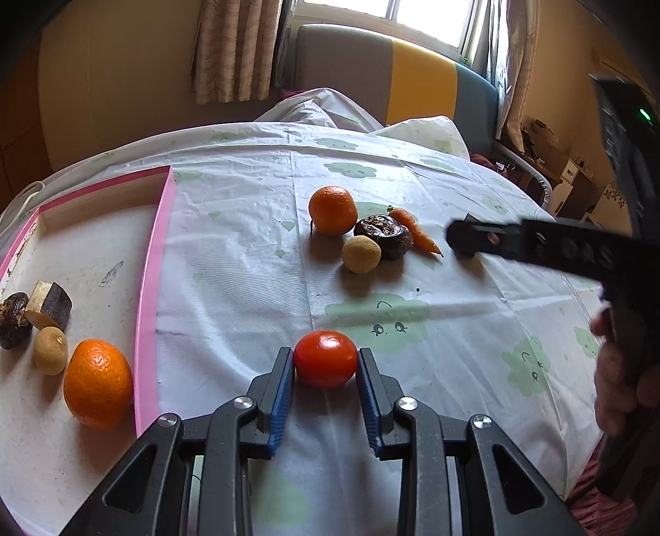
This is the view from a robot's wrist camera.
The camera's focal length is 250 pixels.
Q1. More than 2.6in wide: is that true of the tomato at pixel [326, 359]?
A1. nope

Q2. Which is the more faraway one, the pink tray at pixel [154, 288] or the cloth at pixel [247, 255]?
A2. the cloth

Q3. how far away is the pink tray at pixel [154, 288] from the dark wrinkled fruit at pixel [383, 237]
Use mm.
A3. ~153mm

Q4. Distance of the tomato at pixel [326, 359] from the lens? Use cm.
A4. ~10.6cm

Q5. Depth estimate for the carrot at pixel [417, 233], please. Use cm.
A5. ~19.8cm

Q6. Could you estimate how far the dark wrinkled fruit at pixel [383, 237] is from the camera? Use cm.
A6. ~17.1cm

